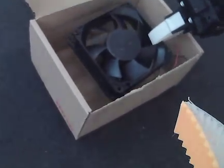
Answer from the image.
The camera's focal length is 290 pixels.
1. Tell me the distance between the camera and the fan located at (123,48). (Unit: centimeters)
32.4
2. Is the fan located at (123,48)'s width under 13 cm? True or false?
true
